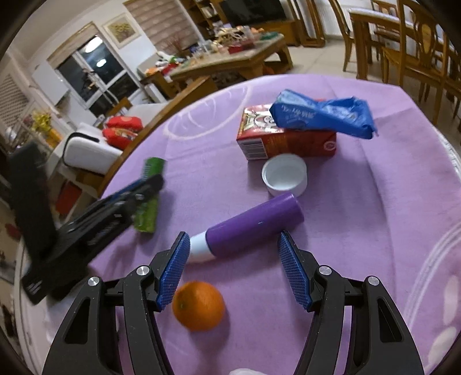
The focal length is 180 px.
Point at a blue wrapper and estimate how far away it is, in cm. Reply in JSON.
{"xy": [322, 115], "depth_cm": 11.6}
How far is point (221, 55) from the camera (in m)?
1.453
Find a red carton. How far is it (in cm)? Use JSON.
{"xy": [285, 138], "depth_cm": 15.3}
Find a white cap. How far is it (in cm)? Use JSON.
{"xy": [283, 177], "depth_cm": 15.2}
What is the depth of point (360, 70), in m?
1.040
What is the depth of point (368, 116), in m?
0.106
